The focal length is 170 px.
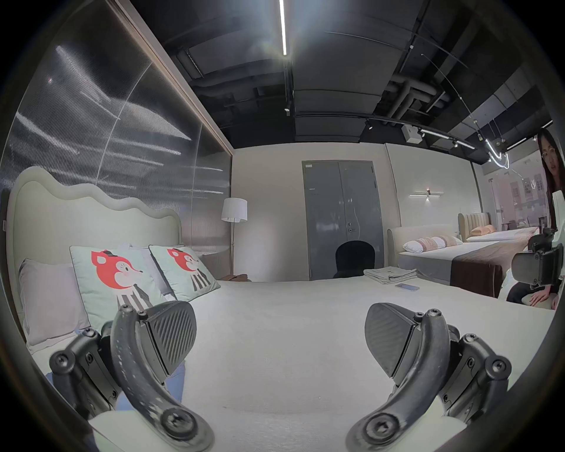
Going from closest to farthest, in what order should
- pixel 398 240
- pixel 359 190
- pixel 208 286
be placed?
pixel 208 286
pixel 398 240
pixel 359 190

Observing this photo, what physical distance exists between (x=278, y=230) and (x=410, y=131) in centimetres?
380.8

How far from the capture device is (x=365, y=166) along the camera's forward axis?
291.7 cm

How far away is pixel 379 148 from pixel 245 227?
3173mm

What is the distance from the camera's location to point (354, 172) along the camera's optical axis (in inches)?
115.11

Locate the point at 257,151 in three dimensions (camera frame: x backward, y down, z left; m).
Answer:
(-3.112, -1.475, 0.508)

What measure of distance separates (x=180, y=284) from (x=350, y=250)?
6.008ft

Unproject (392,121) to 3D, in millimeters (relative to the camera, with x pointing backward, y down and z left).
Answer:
(-2152, -1842, -1936)

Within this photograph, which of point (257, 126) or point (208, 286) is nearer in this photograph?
point (208, 286)

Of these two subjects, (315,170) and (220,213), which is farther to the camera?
(315,170)

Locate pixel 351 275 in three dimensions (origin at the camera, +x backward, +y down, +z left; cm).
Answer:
(-178.1, 58.3, -79.2)

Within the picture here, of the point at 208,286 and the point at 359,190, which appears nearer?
the point at 208,286

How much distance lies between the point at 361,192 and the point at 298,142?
1555 mm

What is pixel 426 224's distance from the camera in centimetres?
266.1

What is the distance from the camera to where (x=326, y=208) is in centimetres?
289.9

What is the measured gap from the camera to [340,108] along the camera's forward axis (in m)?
2.112

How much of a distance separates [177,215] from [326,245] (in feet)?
7.617

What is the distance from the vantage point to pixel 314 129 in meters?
2.721

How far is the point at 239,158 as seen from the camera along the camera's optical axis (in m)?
3.130

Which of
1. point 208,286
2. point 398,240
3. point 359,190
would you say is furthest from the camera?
point 359,190

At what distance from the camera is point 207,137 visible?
212.9cm

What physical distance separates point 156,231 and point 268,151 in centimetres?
260.7

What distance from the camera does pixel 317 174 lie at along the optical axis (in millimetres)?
2973
